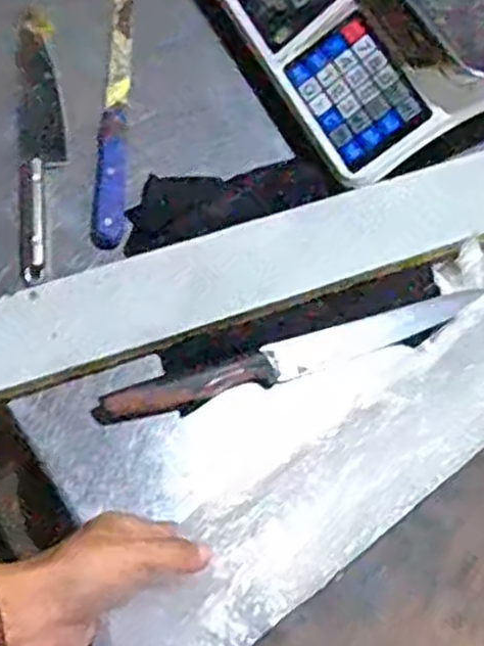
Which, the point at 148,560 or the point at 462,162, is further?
the point at 462,162

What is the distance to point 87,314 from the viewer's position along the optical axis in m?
0.58

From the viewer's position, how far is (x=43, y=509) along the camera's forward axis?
56.1 cm

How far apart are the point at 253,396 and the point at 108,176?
0.723 ft

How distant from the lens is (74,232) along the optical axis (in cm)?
62.8

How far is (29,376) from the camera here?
0.56m

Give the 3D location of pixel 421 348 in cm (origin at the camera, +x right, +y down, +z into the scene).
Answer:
(14.3, 2.0, 61.9)

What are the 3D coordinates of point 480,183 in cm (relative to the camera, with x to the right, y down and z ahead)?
(19.7, -11.5, 64.4)

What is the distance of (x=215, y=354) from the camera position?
59.1 centimetres

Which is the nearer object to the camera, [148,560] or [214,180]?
[148,560]

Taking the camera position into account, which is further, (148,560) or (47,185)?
(47,185)

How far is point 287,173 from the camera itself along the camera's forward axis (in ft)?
2.21

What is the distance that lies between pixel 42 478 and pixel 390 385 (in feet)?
0.89

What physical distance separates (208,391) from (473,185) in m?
0.28

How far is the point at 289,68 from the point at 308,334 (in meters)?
0.23

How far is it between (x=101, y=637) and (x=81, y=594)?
7.0cm

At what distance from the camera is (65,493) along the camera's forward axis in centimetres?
56.3

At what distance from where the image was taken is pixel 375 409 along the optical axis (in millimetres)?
588

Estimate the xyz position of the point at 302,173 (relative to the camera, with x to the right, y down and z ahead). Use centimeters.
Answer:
(5.2, -12.8, 67.2)

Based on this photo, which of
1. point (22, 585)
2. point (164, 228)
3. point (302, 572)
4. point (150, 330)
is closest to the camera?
point (22, 585)

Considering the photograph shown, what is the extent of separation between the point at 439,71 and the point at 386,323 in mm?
204

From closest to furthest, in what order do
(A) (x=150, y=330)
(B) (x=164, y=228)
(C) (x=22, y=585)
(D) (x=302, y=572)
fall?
(C) (x=22, y=585) < (D) (x=302, y=572) < (A) (x=150, y=330) < (B) (x=164, y=228)

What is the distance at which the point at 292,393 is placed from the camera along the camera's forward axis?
0.59m
